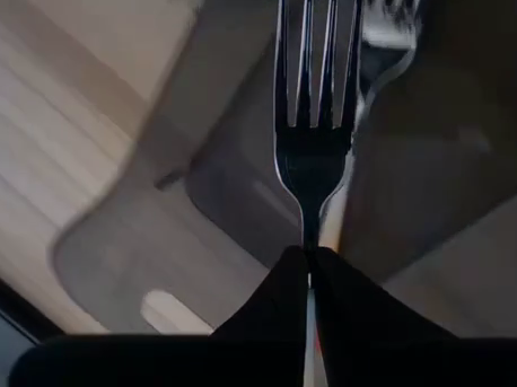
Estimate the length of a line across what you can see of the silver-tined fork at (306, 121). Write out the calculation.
True size ~ 2.2 cm
Edge pixels: (274, 119), (354, 124)
Size in the image = sqrt((354 - 274)**2 + (124 - 119)**2) = 80 px
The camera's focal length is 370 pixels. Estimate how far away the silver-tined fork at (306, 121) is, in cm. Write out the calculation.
Depth = focal length * true size / size in the image = 370 * 2.2 / 80 = 10.2 cm
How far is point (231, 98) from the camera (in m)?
0.173
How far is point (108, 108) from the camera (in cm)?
20.3
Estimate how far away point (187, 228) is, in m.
0.223
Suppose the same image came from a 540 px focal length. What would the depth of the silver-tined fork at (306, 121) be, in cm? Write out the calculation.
Depth = focal length * true size / size in the image = 540 * 2.2 / 80 = 14.8 cm
